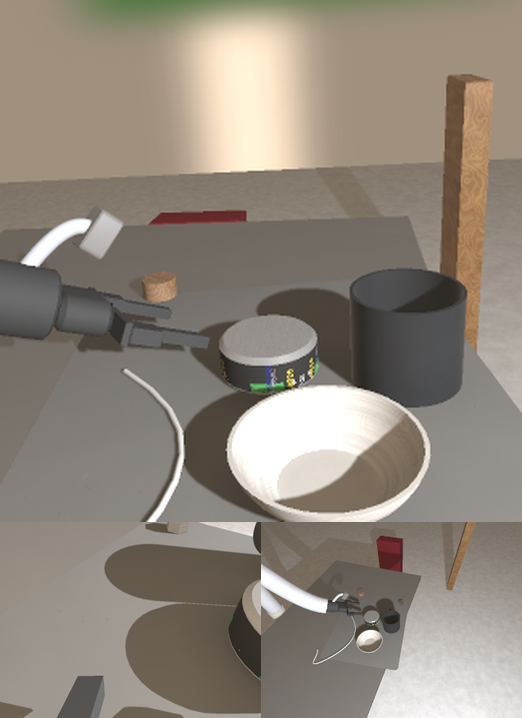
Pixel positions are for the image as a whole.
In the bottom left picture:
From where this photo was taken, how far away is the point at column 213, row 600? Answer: 18.0 cm.
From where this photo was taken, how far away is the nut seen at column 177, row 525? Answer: 26.3 cm.
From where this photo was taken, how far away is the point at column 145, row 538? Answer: 25.8 cm.
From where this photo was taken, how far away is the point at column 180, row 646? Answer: 14.5 cm.
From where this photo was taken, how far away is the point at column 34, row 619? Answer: 16.0 cm.
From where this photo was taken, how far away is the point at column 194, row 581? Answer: 19.9 cm.
